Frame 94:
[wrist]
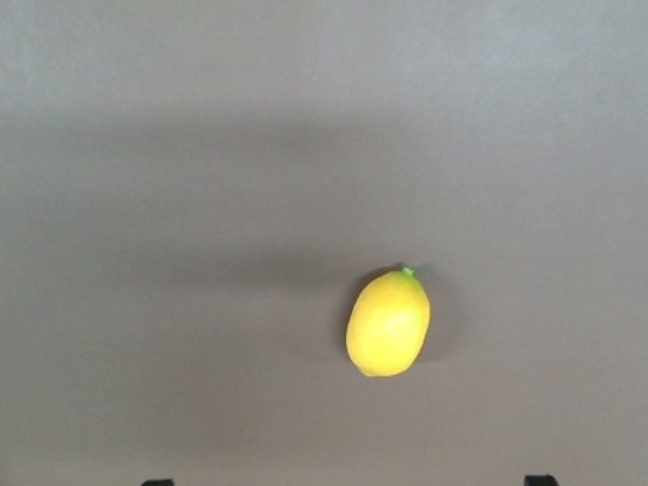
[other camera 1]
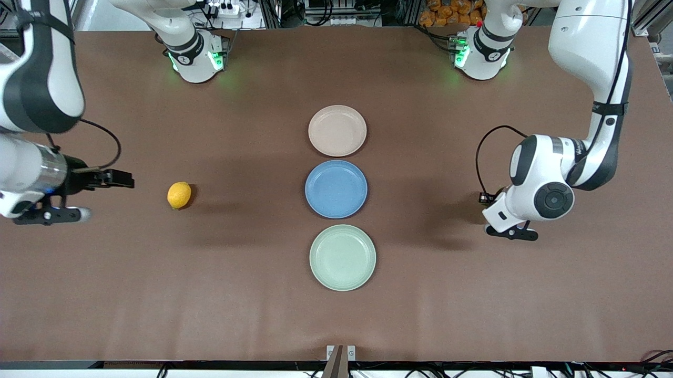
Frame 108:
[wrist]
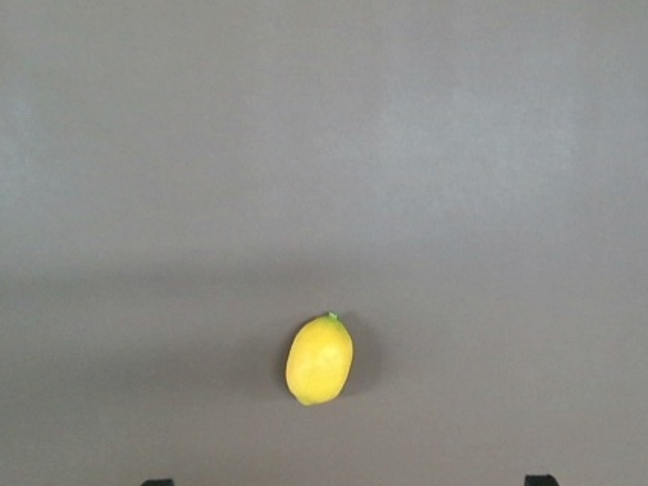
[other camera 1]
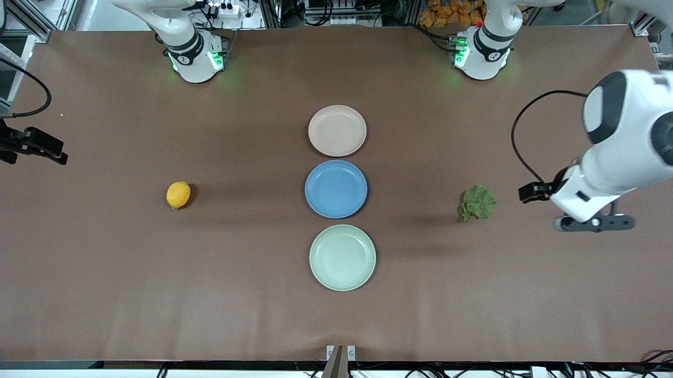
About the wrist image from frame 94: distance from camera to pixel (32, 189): 509 millimetres
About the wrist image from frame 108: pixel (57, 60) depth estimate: 611 millimetres
